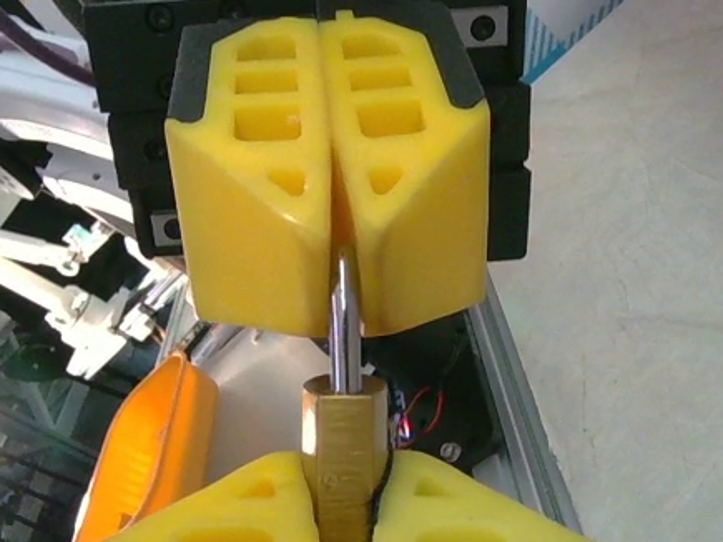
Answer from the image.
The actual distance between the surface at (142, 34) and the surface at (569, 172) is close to 17.7 inches.
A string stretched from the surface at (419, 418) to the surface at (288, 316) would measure 15.7 inches.
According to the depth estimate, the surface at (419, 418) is 18.6 inches from the camera.
